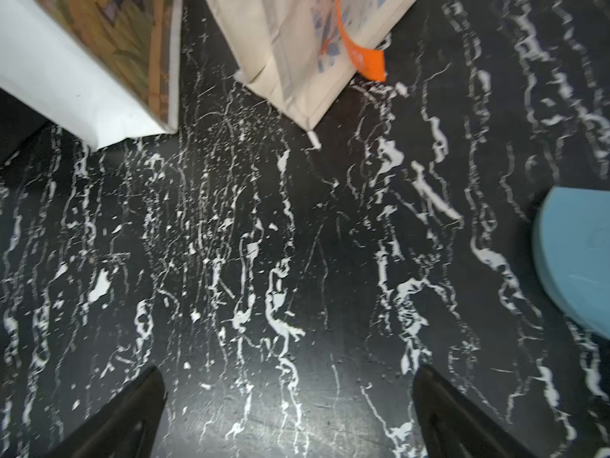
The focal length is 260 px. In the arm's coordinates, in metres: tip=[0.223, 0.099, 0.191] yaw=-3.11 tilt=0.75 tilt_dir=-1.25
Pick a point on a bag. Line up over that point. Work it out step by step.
Bag: pixel (283, 37)
Where the gripper would land: (335, 329)
Offset right in the picture ~ -0.031 m
Offset up in the picture ~ 0.250 m
Picture right, in the arm's axes = (cos(yaw), sin(yaw)) = (cos(-3.11), sin(-3.11)) = (-1.000, -0.032)
Picture up, in the arm's axes = (-sin(yaw), cos(yaw)) = (0.032, -1.000)
Move = offset right * picture right + offset up * picture up = -0.031 * (-1.000, -0.032) + 0.250 * (0.032, -1.000) = (0.039, -0.249) m
Goal = tip + move = (0.223, 0.099) + (0.039, -0.249) = (0.262, -0.150) m
Length of the move = sqrt(0.039**2 + (-0.249)**2) = 0.252 m
Lined up already (within 0.02 m)? 0.252 >= 0.02, so no
